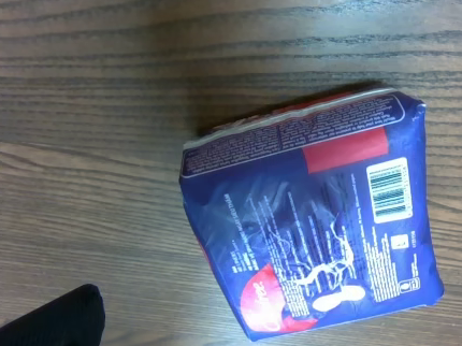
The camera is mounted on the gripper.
Q1. Taking the barcode as the fixed target, in which direction, right or left, must the pack travel within the frame?
A1. Right.

Q2. The barcode narrower than 0.0077 m?
A2. No.

